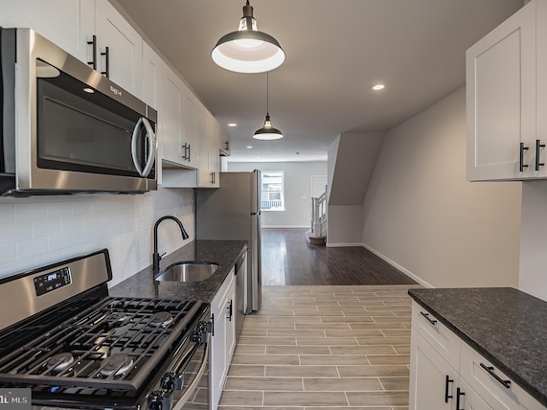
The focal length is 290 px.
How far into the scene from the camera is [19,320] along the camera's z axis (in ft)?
3.45

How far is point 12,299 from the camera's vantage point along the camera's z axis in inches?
40.9

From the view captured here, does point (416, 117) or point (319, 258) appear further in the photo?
point (319, 258)

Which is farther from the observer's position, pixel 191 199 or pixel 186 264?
pixel 191 199

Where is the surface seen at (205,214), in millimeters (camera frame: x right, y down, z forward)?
(-823, 110, 3550)

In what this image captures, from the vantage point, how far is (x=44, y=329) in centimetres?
115

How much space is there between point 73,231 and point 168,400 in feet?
3.16

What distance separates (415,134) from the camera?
4848 millimetres

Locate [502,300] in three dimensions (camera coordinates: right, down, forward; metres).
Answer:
(1.24, 0.52, 1.60)

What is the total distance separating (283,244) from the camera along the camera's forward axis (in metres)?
8.29

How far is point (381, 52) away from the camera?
266cm

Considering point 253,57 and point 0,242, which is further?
point 253,57

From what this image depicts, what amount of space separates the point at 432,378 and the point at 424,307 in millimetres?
333

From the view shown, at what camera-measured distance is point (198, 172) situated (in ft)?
8.47

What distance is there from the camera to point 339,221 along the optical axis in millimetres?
7777

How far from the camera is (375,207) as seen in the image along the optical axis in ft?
22.4

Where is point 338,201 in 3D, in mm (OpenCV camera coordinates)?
(1679, -87, 7620)

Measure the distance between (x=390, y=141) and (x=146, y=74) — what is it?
5.30 metres

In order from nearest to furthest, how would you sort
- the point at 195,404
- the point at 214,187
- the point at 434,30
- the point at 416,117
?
the point at 195,404 < the point at 434,30 < the point at 214,187 < the point at 416,117

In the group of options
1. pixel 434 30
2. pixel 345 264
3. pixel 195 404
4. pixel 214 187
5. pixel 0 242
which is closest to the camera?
pixel 0 242

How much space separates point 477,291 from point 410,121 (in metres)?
3.96

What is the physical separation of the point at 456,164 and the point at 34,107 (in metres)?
4.15

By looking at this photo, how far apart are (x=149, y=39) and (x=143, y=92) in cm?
118
